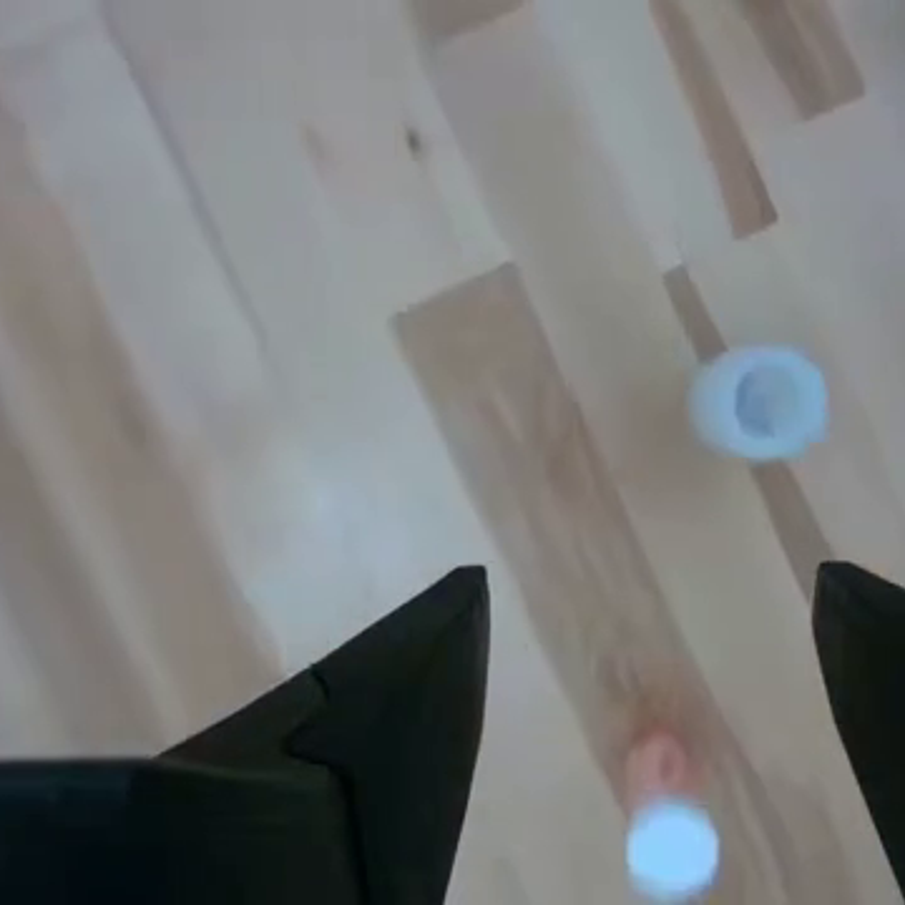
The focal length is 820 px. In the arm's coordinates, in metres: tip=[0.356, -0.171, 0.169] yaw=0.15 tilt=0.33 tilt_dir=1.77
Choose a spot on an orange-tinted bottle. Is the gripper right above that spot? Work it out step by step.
Orange-tinted bottle: at (669, 843)
Spot straight below the gripper: (616, 505)
Offset right in the image ~ 0.013 m
Offset up in the image ~ -0.091 m
Image right, in the arm's axes = (cos(yaw), sin(yaw)) = (cos(0.15), sin(0.15)) = (0.989, 0.149)
Image up, in the arm's axes = (-sin(yaw), cos(yaw)) = (-0.149, 0.989)
Move = offset right * image right + offset up * image up = 0.013 * (0.989, 0.149) + (-0.091) * (-0.149, 0.989) = (0.026, -0.088) m
Goal = tip + move = (0.356, -0.171) + (0.026, -0.088) = (0.382, -0.259) m
Length of the move = sqrt(0.026**2 + (-0.088)**2) = 0.092 m
Lined up (within 0.02 m)? 0.092 >= 0.02, so no
